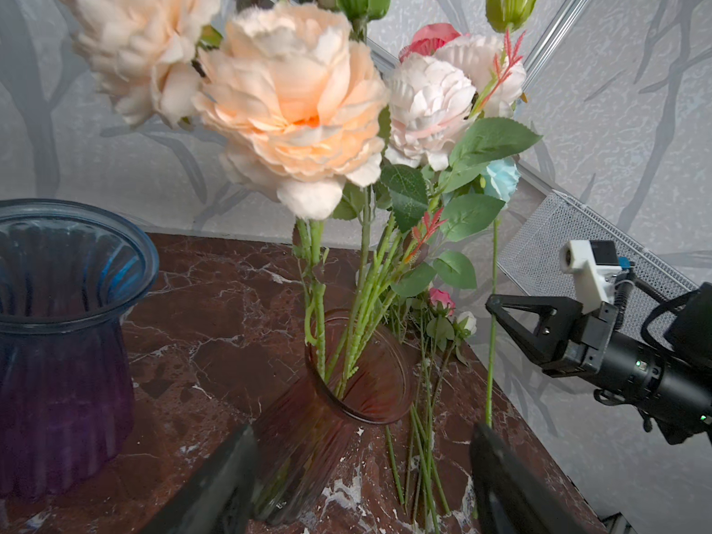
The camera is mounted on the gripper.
Sideways move to line up with the purple vase at (x=39, y=269), please.
1) left by 22 cm
2) right by 22 cm
1

What lateral offset separates the red vase at (x=304, y=431) from the gripper's fingertips?
1) right by 5 cm
2) left by 5 cm
2

Report the distance the red vase at (x=304, y=431) lies ahead of the fingertips along the gripper's heading.
1) 11 cm
2) 19 cm
3) 6 cm
1

So how far away from us is the purple vase at (x=39, y=269) in this picture?
1) 20 cm
2) 13 cm
1

